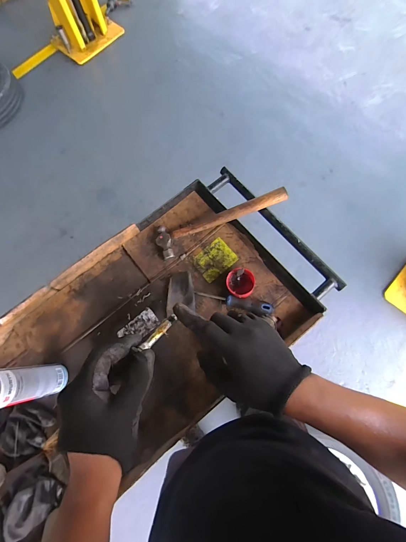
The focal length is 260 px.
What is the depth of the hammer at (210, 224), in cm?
66.1
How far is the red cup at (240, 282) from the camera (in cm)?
62.5
